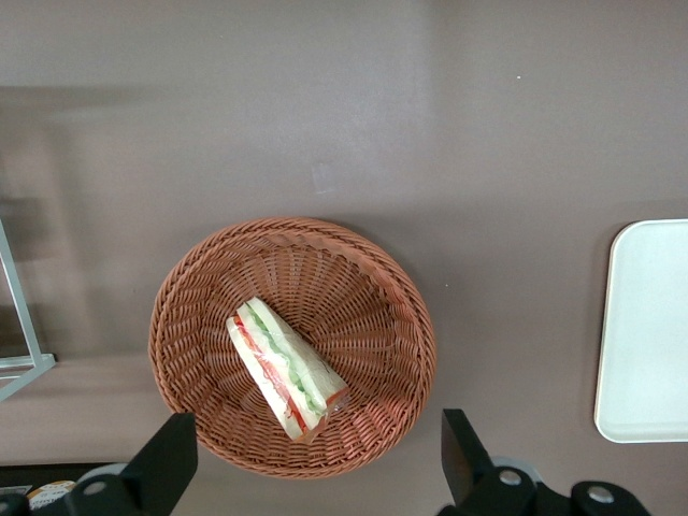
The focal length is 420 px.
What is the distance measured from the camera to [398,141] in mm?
425

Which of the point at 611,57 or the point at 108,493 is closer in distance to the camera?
the point at 108,493

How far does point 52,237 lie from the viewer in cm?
46.1

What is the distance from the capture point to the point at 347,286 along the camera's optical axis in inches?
17.53

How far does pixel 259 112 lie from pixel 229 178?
0.247 ft

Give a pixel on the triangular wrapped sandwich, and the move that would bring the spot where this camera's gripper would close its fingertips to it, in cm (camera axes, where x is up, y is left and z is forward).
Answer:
(285, 369), offset (-4.5, 4.5, 22.4)

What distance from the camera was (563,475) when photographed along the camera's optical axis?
51.4 centimetres

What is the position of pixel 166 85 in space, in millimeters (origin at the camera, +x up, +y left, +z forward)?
(181, 183, 419)

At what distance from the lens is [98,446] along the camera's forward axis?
523mm

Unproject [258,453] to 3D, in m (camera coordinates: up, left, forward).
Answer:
(-0.208, 0.098, 0.458)

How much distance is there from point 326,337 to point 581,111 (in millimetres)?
349

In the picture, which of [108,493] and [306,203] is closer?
[108,493]

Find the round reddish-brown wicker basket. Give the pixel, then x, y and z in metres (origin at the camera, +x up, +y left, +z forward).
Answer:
(378, 282), at (-0.019, -0.033, 0.429)

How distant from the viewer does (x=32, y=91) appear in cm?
42.5

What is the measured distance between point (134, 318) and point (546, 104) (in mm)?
501

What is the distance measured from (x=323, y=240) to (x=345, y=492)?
0.341 metres

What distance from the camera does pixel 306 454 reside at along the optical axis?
0.465 metres

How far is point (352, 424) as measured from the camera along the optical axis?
18.78 inches

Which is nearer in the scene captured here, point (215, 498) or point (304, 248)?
point (304, 248)
